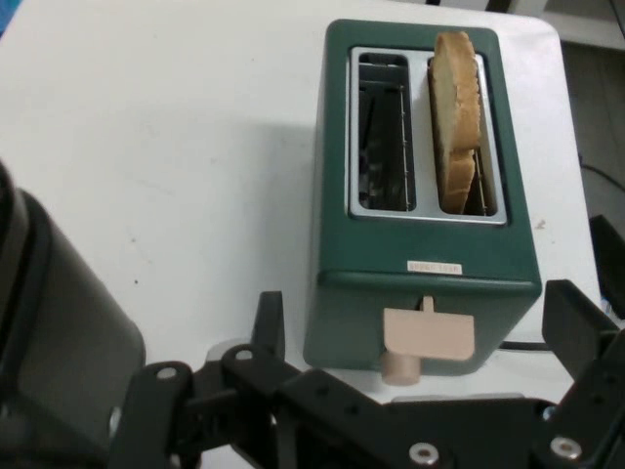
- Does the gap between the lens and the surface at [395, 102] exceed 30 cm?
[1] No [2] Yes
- 2
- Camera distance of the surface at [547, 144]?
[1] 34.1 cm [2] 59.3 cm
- 2
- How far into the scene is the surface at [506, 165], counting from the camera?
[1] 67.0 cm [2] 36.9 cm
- 2
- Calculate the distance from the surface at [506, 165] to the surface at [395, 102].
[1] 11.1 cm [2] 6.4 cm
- 1
